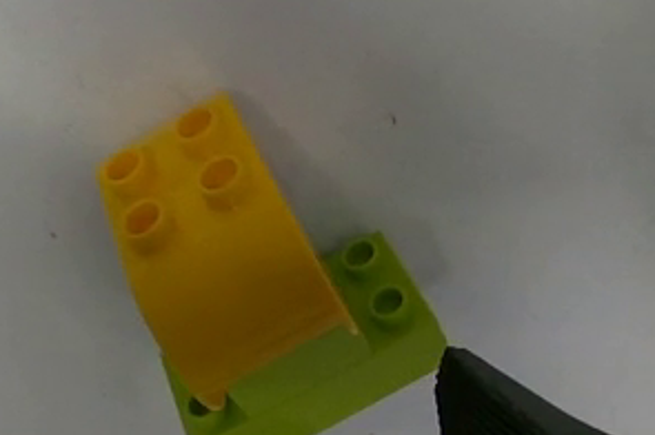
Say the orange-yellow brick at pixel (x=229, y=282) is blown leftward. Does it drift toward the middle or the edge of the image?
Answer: The edge
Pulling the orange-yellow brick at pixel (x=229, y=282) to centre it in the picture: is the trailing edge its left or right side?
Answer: Left
